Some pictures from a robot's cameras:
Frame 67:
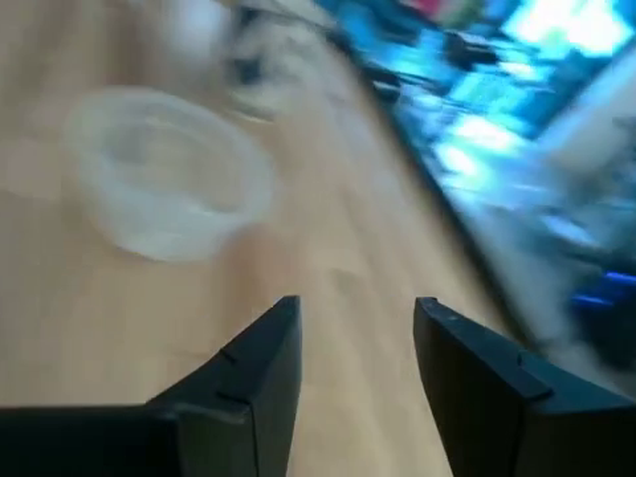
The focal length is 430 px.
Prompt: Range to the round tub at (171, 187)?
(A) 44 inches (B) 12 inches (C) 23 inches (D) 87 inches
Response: B

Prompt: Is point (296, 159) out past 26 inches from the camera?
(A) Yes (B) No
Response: B

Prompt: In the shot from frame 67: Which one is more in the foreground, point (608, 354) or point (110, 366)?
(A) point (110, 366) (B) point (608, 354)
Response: A

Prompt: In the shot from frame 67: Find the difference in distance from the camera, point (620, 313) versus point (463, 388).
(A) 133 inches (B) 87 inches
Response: B

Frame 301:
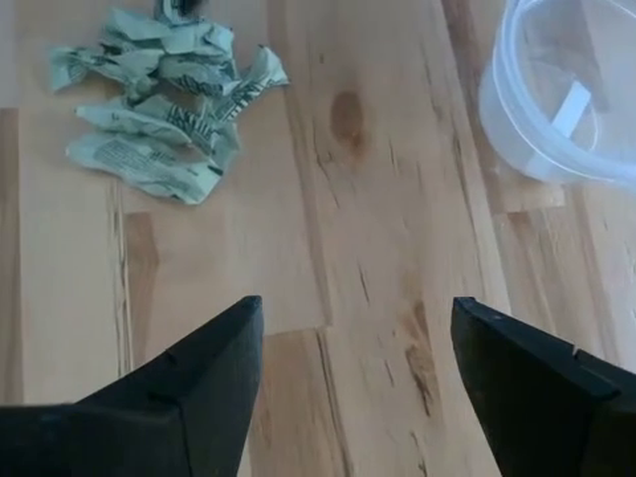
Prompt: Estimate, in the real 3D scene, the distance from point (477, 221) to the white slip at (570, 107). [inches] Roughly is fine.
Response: 4 inches.

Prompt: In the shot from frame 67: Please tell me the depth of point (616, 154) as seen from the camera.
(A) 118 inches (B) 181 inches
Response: A

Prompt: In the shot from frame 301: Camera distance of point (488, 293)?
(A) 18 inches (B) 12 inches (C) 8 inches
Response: C

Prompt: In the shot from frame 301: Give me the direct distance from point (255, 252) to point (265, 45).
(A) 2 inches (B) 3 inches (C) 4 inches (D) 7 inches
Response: C

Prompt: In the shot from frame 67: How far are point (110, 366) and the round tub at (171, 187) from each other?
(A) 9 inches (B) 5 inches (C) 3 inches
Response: B

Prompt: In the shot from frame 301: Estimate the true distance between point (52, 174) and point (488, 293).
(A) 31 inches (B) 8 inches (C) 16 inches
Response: B

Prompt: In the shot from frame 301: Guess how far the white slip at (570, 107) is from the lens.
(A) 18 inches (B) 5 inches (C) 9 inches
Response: C

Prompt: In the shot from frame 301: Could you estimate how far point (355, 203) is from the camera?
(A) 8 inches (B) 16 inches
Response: A

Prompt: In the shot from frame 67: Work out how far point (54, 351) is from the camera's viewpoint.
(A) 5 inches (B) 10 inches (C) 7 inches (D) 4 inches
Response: C

